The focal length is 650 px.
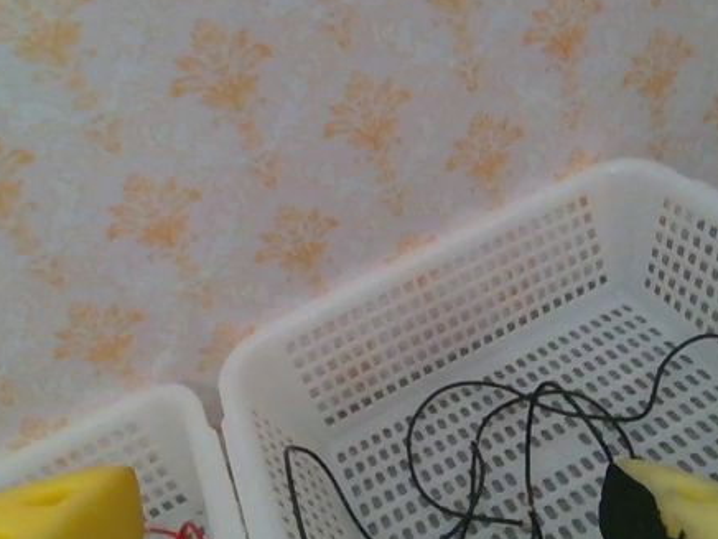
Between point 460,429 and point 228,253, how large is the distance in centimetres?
20.6

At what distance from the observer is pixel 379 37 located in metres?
0.376

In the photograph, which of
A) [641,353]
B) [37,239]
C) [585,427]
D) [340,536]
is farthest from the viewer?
[641,353]

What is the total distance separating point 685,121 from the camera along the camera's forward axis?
1.630 ft

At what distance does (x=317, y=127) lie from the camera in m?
0.393

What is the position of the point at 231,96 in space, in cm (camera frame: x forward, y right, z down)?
(36.4, -7.2, -9.8)

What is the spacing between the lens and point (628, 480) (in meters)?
0.084

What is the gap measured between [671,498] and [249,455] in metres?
0.329

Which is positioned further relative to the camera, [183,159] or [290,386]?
[290,386]

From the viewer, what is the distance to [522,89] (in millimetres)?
431

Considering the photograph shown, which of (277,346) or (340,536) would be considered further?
(277,346)

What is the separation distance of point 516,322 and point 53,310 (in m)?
0.329

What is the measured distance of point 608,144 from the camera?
0.483m

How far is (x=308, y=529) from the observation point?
378mm

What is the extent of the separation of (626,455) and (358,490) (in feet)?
0.589

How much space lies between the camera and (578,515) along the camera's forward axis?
1.303 ft

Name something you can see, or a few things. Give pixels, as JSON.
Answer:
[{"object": "black cable", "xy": [526, 472]}]

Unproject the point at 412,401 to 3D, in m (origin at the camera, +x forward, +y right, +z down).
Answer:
(0.496, 0.041, 0.100)
